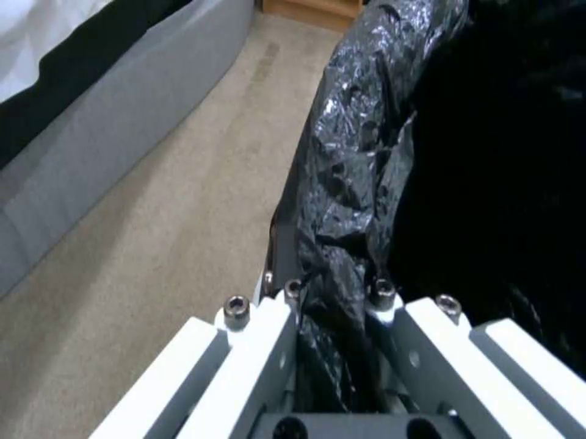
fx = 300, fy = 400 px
Say which is more distant from the camera: the spot at (202, 217) or the crinkled black bag near (347, 183).
Answer: From the camera's viewpoint, the farther of the spot at (202, 217) and the crinkled black bag near (347, 183) is the spot at (202, 217).
Now determine: the spot at (66, 58) or the spot at (368, 92), which is farther from the camera?
Answer: From the camera's viewpoint, the farther of the spot at (66, 58) and the spot at (368, 92) is the spot at (66, 58).
What's the camera's distance to the spot at (352, 91)?
Answer: Relative to the camera, the spot at (352, 91) sits at a depth of 0.120 m.
How much distance separates the camera from the spot at (375, 80)?
Answer: From the viewpoint of this photo, the spot at (375, 80) is 0.123 m away.
